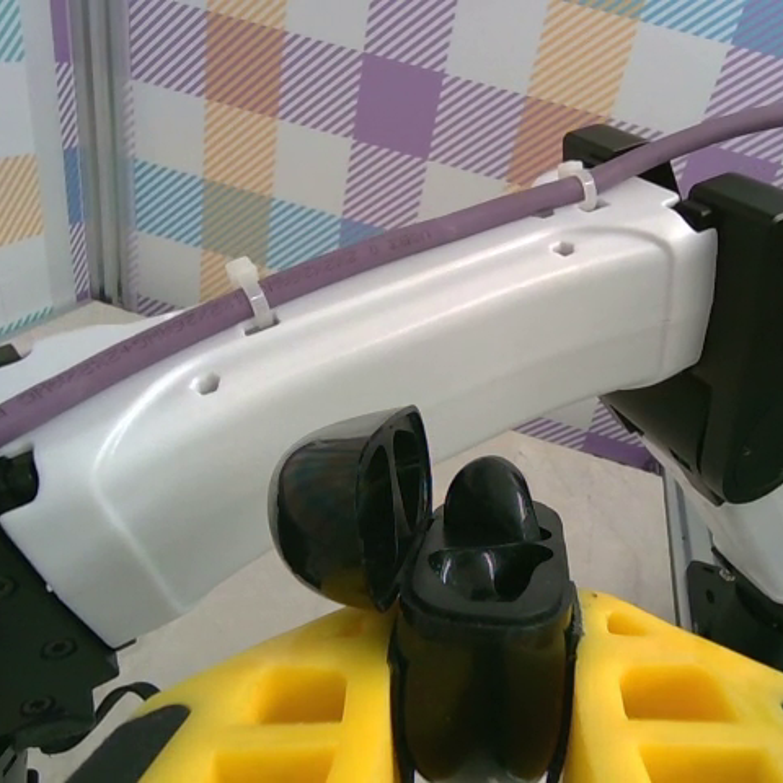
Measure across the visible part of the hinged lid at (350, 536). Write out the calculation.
True span ≈ 2.3 cm
Endpoints: (350, 420), (350, 606)
Apparent span = 606 - 420 = 186 px
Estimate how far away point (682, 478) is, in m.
0.307
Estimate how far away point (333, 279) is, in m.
0.158
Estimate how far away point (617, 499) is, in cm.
66.6
